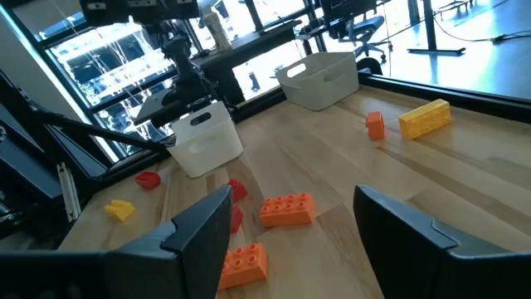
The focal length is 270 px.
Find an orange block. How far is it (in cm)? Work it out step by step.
Position in the image: (244, 270)
Edges: (236, 249), (245, 283)
Apparent size = √((245 - 236)² + (283 - 249)²) = 35 px
Physical size ≈ 3.6 cm
Depth = focal length · physical size / apparent size = 270 · 3.6 / 35 = 27.8 cm
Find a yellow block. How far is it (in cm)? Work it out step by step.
Position in the image: (428, 117)
Edges: (420, 107), (430, 130)
Apparent size = √((430 - 420)² + (130 - 107)²) = 25 px
Physical size ≈ 3.5 cm
Depth = focal length · physical size / apparent size = 270 · 3.5 / 25 = 37.8 cm
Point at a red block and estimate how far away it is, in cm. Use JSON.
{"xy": [238, 188], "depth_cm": 41.9}
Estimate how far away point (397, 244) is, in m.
0.076
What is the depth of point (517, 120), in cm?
32.9
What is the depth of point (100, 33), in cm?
304.7
